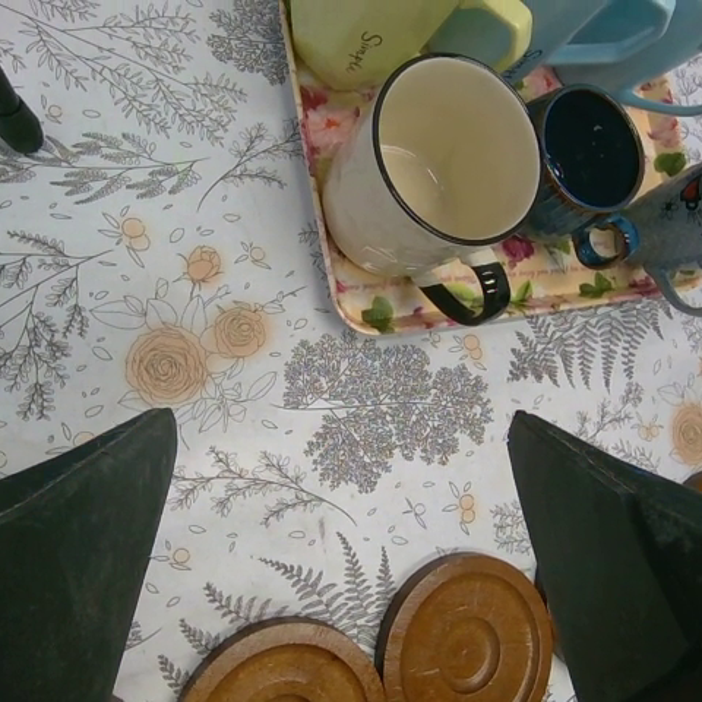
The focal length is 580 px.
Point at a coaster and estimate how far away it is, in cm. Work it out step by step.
Pixel: (290, 658)
Edge pixels: (205, 659), (369, 659)
Apparent size = 369 - 205 = 164 px
True size ~ 8.3 cm
Depth = focal length * true size / apparent size = 580 * 8.3 / 164 = 29.4 cm
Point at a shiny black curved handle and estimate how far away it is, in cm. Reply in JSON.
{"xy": [492, 274], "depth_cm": 26.6}
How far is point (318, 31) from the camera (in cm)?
29.1
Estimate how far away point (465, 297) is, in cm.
35.1
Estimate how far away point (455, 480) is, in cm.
33.8
